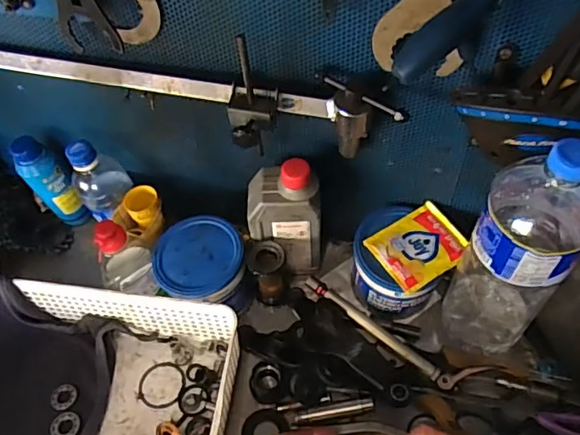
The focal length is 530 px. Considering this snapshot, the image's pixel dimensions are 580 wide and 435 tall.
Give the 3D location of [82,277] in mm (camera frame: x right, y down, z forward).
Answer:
(-278, 81, 706)

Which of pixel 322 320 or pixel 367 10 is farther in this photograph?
pixel 322 320

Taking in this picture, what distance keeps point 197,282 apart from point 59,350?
19.4 cm

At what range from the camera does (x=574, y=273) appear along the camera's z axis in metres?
0.484

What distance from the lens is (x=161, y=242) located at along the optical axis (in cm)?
61.1

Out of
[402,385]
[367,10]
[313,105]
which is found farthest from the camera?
[402,385]

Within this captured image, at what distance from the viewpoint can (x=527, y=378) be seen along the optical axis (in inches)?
22.50

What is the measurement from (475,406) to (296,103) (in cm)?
36.9

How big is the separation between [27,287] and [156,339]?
6.24 inches

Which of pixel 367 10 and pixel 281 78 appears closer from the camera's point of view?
pixel 367 10

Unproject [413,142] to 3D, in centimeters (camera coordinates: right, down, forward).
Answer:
(12.7, -7.8, 54.3)

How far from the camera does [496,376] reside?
0.582m

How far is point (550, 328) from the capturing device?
573 mm

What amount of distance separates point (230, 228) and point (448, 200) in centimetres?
24.9

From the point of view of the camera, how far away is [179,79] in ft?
1.671

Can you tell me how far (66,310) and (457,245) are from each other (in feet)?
1.502

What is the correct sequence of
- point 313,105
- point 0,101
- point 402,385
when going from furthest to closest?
1. point 0,101
2. point 402,385
3. point 313,105

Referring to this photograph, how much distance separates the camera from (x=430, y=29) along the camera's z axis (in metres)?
0.349

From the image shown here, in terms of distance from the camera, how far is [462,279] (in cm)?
63.3

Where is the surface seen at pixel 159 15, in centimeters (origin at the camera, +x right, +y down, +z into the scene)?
(-11.8, -18.2, 47.5)

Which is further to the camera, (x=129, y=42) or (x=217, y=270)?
(x=217, y=270)

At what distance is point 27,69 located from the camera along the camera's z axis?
1.736 feet

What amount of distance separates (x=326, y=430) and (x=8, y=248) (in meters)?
0.472
